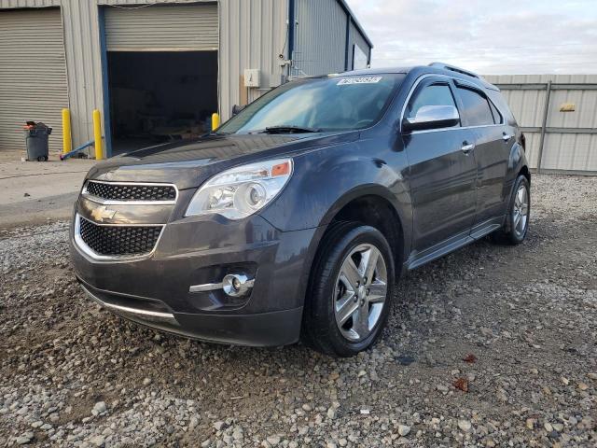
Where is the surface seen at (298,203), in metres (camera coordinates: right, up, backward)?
(0.00, 0.10, -2.42)

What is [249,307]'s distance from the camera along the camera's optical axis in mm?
2328

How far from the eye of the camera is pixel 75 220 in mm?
3029

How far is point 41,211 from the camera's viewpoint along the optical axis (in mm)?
6910

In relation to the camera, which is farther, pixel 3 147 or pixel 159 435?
pixel 3 147

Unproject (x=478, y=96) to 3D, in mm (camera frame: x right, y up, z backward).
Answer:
(1710, 1213, -4715)

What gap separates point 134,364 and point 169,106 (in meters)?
26.7

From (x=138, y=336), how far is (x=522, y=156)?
4.33m

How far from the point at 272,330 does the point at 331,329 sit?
1.16ft

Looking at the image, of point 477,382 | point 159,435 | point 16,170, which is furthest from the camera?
point 16,170

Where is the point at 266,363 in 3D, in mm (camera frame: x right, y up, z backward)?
(-182, -791, -2807)

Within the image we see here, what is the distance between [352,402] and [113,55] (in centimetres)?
2308

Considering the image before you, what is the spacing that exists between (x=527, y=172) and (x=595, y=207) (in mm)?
3396

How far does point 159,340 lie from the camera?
3.06 metres

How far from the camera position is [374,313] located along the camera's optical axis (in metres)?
2.96

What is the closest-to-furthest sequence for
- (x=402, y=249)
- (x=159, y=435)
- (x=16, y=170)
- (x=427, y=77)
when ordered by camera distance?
(x=159, y=435) → (x=402, y=249) → (x=427, y=77) → (x=16, y=170)

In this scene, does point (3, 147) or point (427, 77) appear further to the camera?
point (3, 147)

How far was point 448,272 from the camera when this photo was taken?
176 inches

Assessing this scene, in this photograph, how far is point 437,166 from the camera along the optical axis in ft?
11.6

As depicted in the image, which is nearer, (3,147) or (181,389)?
(181,389)

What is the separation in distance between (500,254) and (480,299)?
4.77 ft

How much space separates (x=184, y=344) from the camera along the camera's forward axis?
300 cm

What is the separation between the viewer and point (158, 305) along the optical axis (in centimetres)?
244
